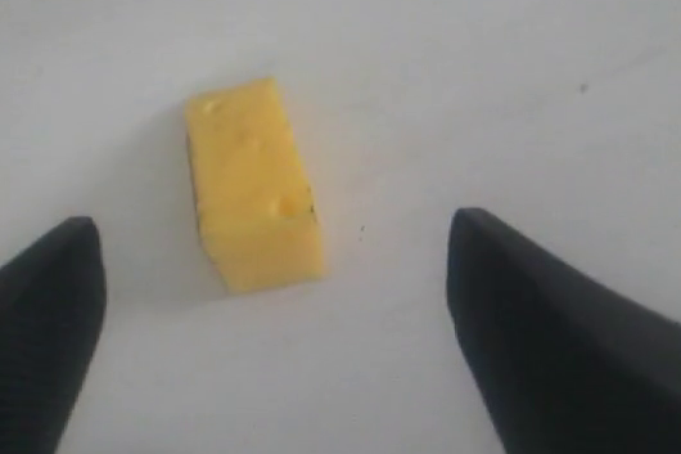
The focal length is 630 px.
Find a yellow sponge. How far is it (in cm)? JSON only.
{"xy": [252, 184], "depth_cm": 18.7}
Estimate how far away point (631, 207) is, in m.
0.217
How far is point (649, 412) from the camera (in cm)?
6.3
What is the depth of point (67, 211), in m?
0.229
